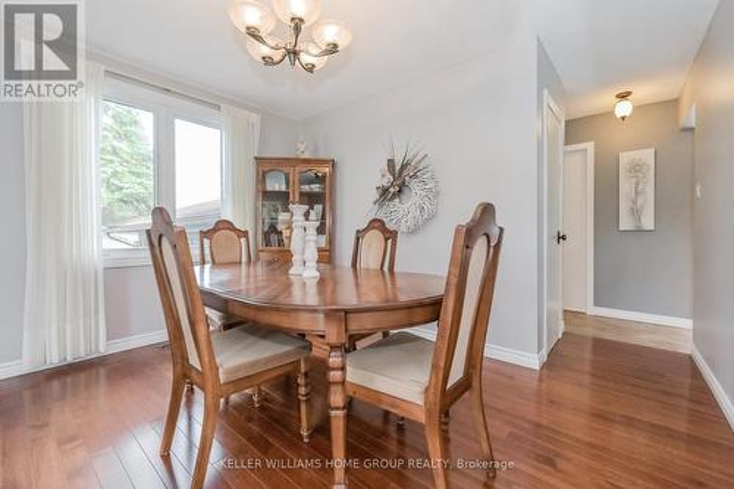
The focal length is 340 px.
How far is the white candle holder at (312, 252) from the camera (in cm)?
186.2
